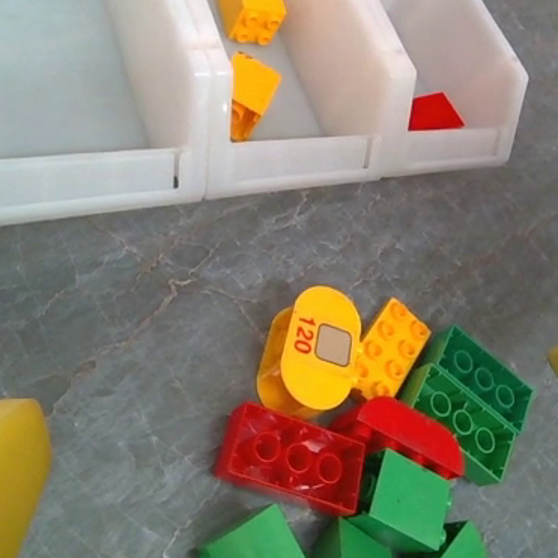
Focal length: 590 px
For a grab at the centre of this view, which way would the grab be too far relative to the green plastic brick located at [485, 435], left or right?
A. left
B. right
A
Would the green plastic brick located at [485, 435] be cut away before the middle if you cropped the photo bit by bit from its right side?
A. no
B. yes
B
